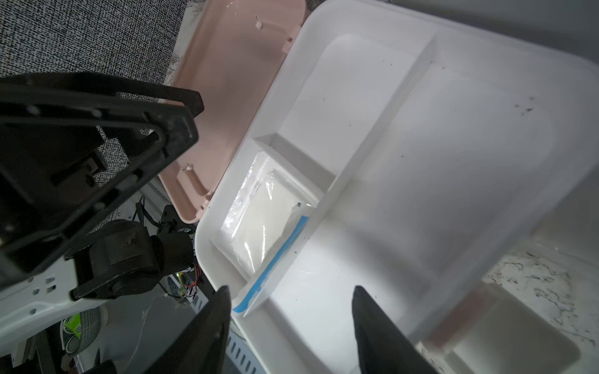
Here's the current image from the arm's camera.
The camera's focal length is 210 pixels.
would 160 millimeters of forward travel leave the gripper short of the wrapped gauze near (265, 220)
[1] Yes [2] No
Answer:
2
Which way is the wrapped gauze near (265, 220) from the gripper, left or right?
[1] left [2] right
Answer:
1
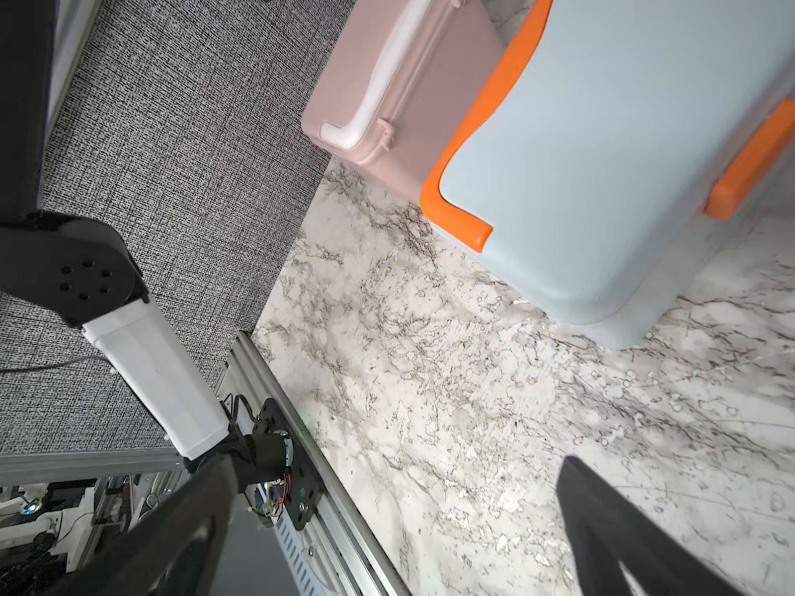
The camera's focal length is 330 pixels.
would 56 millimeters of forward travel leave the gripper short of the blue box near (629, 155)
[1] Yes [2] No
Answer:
1
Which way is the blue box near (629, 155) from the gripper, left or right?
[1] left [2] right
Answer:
2
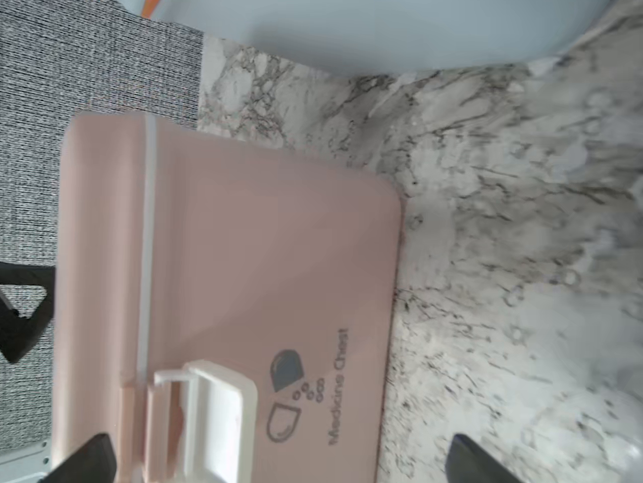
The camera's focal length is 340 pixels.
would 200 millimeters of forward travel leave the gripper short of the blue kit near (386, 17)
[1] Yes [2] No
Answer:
2
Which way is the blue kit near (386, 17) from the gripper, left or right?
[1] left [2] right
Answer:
2
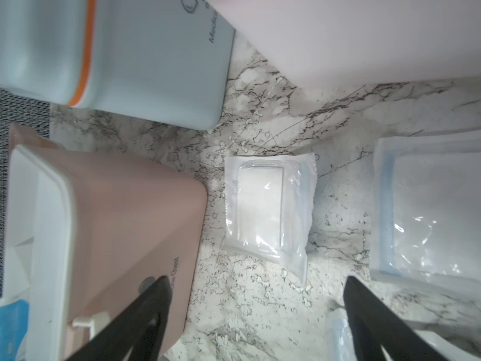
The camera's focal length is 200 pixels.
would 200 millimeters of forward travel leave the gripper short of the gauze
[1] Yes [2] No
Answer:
2
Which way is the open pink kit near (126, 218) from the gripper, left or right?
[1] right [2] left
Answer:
2
